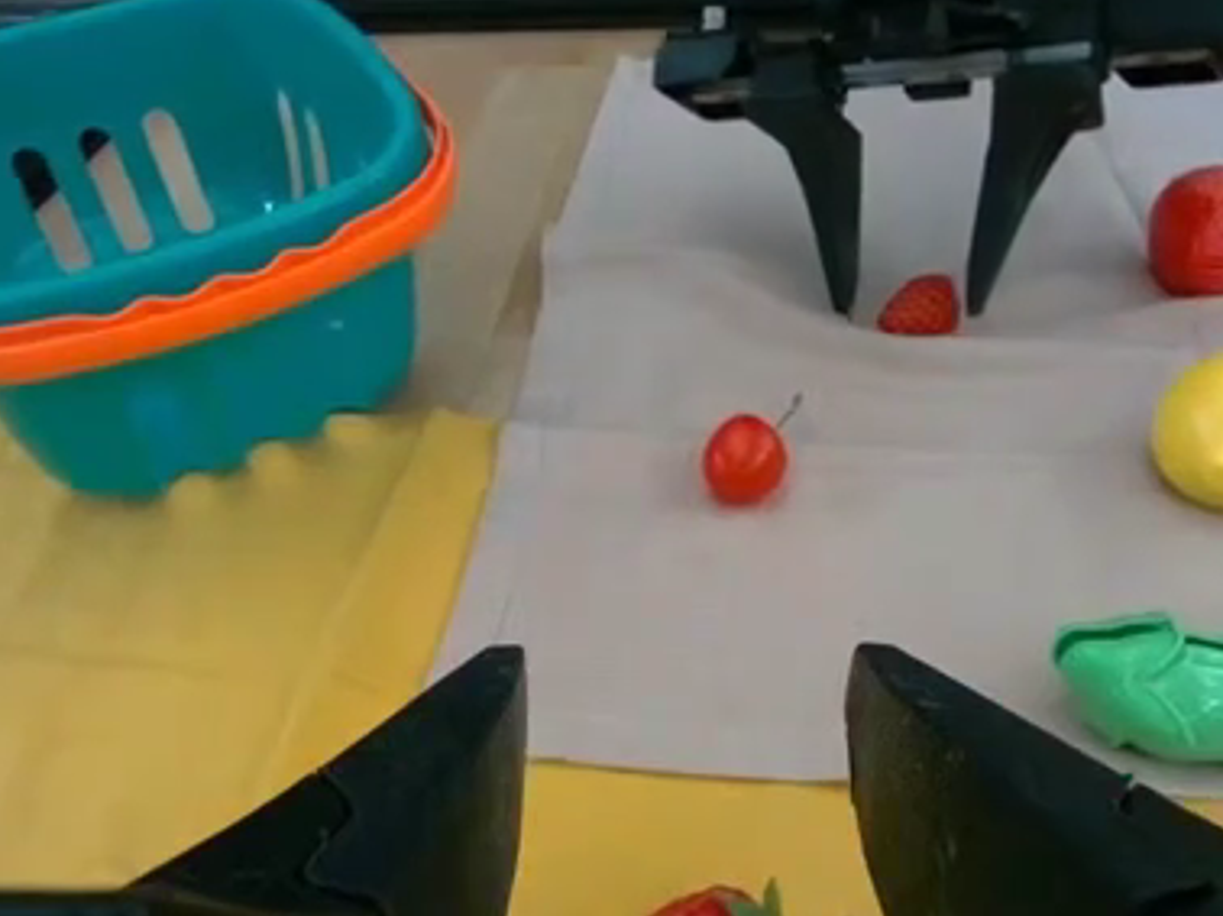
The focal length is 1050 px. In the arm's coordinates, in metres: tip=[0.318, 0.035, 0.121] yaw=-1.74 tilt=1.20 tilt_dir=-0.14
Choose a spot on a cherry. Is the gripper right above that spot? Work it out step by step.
Cherry: pixel (749, 458)
Going straight down, the gripper lands: below the image
Offset right in the image ≈ 0.025 m
Offset up in the image ≈ 0.168 m
Image right, in the arm's axes = (cos(yaw), sin(yaw)) = (cos(-1.74), sin(-1.74)) = (-0.168, -0.986)
Image up, in the arm's axes = (-sin(yaw), cos(yaw)) = (0.986, -0.168)
Move = offset right * image right + offset up * image up = 0.025 * (-0.168, -0.986) + 0.168 * (0.986, -0.168) = (0.161, -0.053) m
New position = tip + move = (0.318, 0.035) + (0.161, -0.053) = (0.479, -0.018) m
Distance to move = sqrt(0.161^2 + (-0.053)^2) = 0.169 m
Lined up (within 0.02 m)? 0.169 >= 0.02, so no
